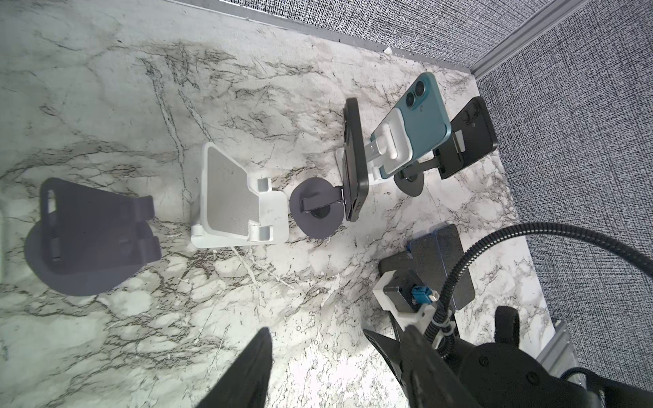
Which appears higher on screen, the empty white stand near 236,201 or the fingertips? The empty white stand near 236,201 is higher in the picture.
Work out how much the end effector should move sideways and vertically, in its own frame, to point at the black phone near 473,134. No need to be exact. You'd move 19 centimeters to the right and 3 centimeters up.
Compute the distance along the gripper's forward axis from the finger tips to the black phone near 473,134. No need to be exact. Still 26 centimeters.
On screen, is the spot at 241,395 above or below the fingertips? The spot at 241,395 appears below the fingertips in the image.
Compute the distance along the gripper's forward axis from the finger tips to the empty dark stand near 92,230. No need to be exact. Still 8 centimeters.
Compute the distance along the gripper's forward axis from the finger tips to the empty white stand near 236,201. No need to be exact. Still 12 centimeters.
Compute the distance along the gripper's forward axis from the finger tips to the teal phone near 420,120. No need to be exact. Still 21 centimeters.
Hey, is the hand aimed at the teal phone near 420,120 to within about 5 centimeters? No
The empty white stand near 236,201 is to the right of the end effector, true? No
